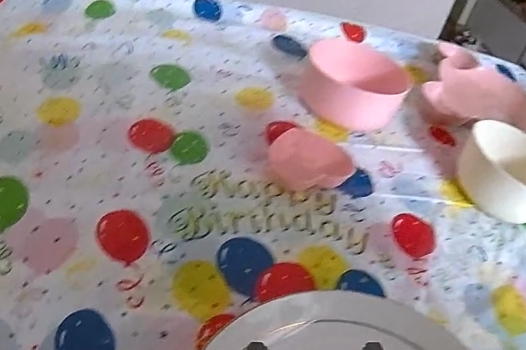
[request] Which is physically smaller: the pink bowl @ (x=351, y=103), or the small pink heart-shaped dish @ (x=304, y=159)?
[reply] small pink heart-shaped dish
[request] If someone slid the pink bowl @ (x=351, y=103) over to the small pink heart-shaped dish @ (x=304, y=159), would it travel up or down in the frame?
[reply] down
